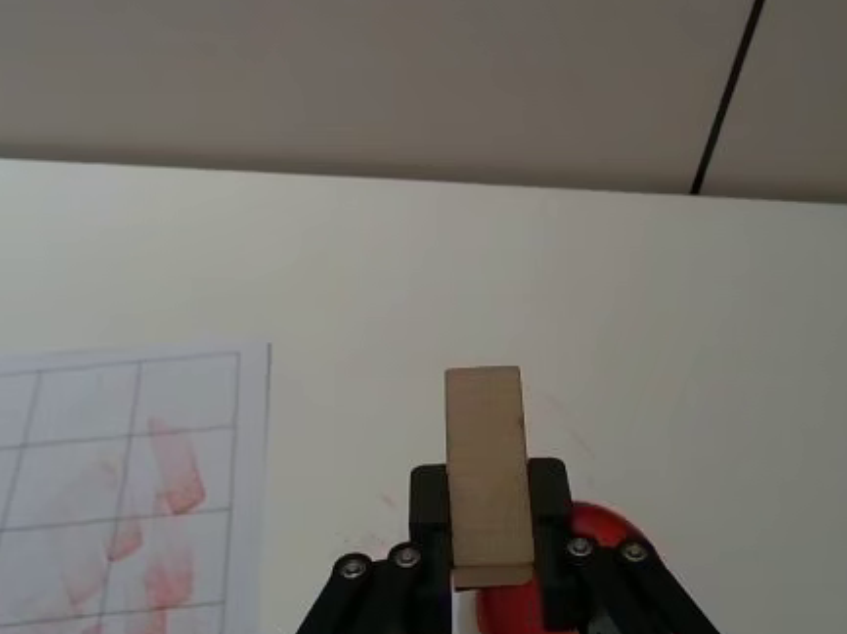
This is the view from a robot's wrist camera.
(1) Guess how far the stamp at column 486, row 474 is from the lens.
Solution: Roughly 0.170 metres.
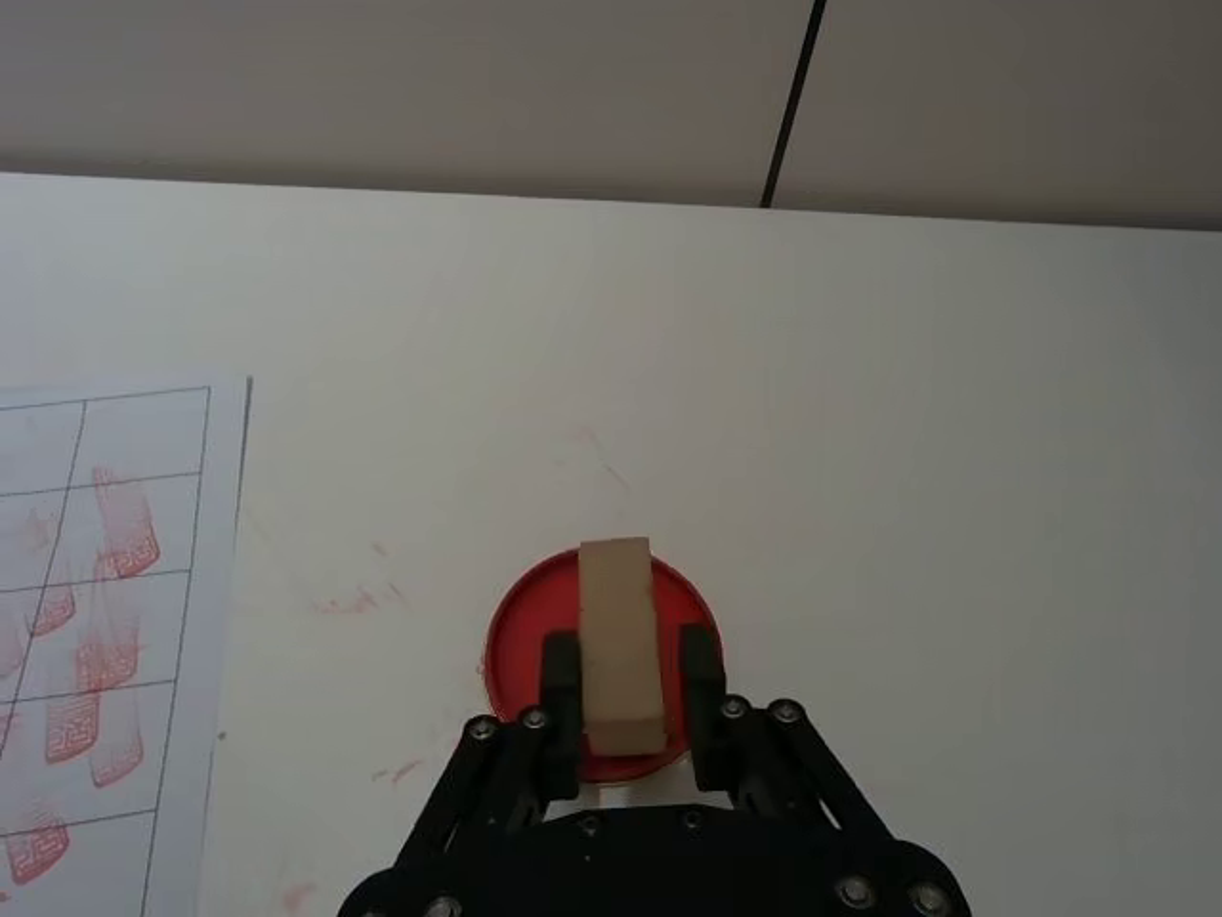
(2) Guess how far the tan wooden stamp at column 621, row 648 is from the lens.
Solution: Roughly 0.172 metres.
